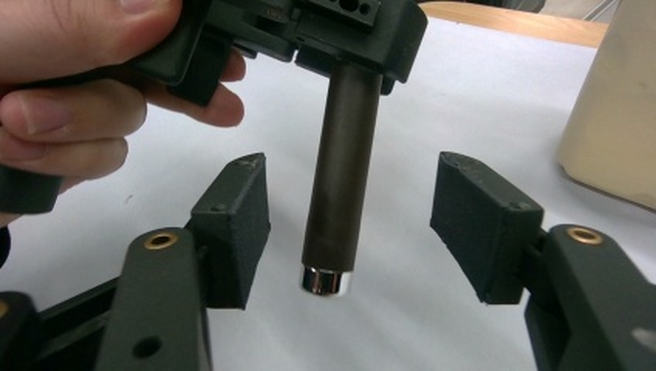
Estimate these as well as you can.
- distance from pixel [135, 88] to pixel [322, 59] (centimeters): 7.0
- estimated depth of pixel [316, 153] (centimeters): 25.2
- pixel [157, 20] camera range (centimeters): 9.5
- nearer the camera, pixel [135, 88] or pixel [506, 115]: pixel [135, 88]
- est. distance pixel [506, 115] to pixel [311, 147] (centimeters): 14.8
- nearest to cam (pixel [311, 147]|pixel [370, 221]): pixel [370, 221]
